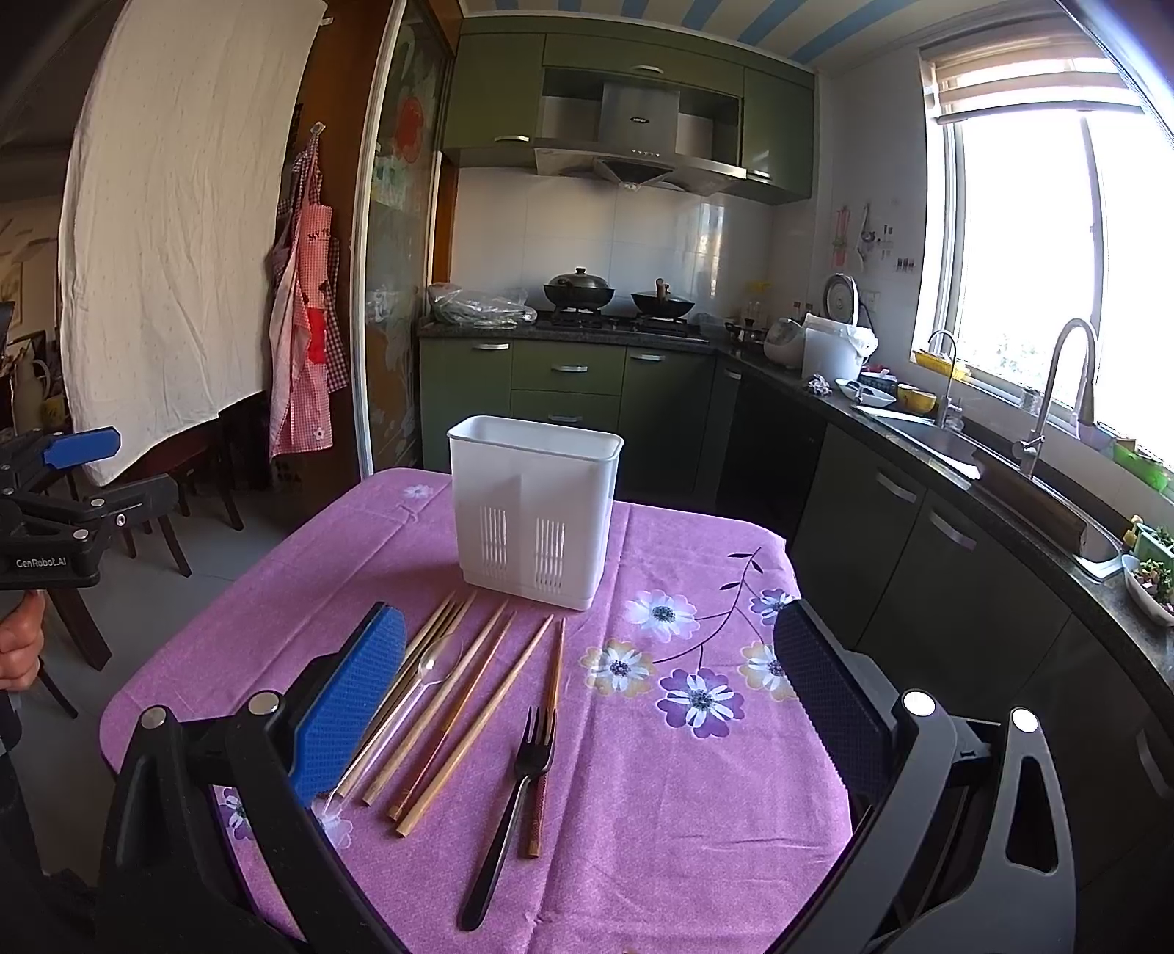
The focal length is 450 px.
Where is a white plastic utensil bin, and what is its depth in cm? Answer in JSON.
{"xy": [532, 488], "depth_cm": 37.0}
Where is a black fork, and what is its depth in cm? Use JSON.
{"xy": [536, 750], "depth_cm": 27.3}
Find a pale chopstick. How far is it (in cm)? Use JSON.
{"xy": [454, 759], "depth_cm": 25.9}
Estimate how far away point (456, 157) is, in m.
1.70
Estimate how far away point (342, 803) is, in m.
0.21
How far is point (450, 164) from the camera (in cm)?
176.4
